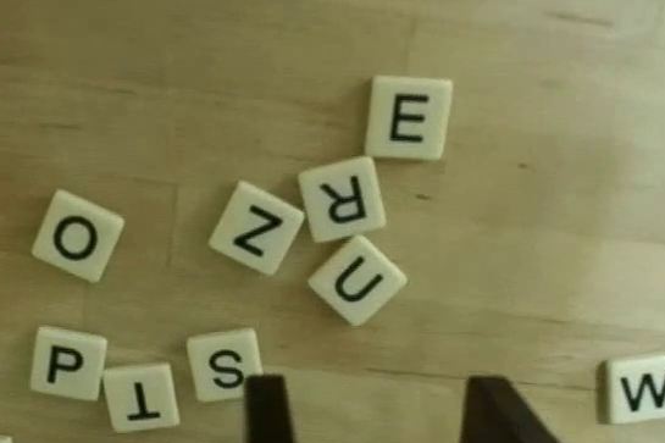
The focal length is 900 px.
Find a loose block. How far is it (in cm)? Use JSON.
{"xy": [226, 365], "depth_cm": 24.1}
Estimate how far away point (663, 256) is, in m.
0.230
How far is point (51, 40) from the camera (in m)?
0.211
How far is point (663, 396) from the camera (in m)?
0.242
